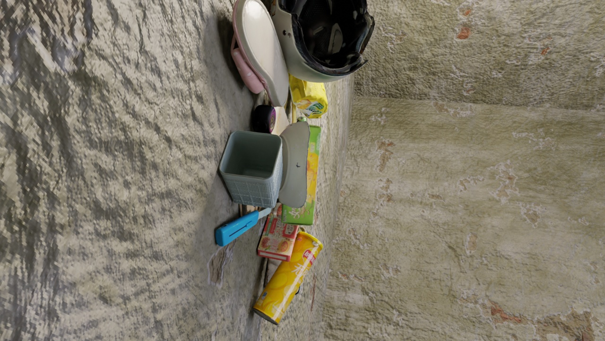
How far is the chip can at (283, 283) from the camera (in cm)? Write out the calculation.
Opposite edges: (313, 236), (263, 318)
Physical size across the view: about 22.5 cm
Apparent size = sqrt((313 - 263)^2 + (318 - 236)^2) = 96 px
Focal length: about 430 px
Distance = focal length * physical size / apparent size = 430 * 22.5 / 96 = 100.8 cm
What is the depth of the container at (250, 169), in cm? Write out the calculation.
Opposite edges: (251, 131), (251, 205)
Physical size across the view: about 12.7 cm
Apparent size = 205 - 131 = 74 px
Distance = focal length * physical size / apparent size = 430 * 12.7 / 74 = 73.8 cm
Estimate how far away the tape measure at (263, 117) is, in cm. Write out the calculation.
Opposite edges: (263, 104), (263, 132)
Physical size across the view: about 5.6 cm
Apparent size = 132 - 104 = 28 px
Distance = focal length * physical size / apparent size = 430 * 5.6 / 28 = 86.0 cm
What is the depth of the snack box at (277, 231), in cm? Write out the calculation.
Opposite edges: (280, 204), (265, 257)
Physical size across the view: about 13.1 cm
Apparent size = sqrt((280 - 265)^2 + (257 - 204)^2) = 55 px
Distance = focal length * physical size / apparent size = 430 * 13.1 / 55 = 102.4 cm
